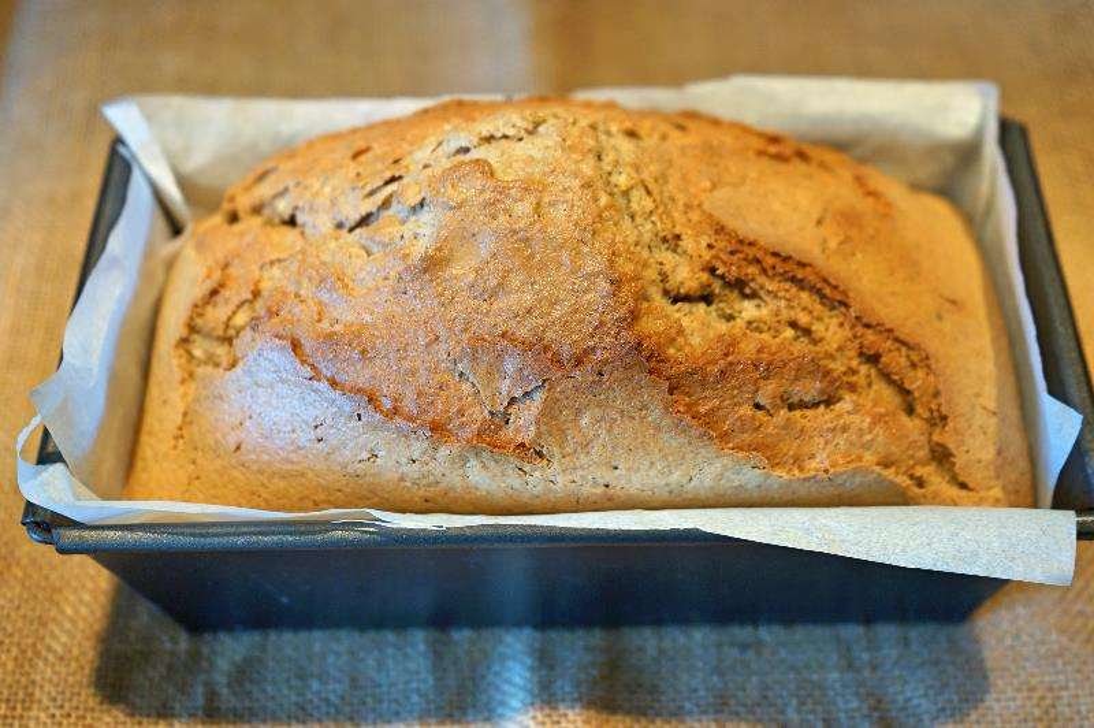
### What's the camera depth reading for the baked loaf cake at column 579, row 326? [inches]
15.1 in

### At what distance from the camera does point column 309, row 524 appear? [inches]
15.0 in

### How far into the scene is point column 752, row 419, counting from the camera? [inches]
15.4 in

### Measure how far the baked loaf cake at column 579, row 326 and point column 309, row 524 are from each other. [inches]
3.3 in

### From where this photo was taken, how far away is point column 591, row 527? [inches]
14.9 in

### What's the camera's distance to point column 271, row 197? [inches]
17.0 in

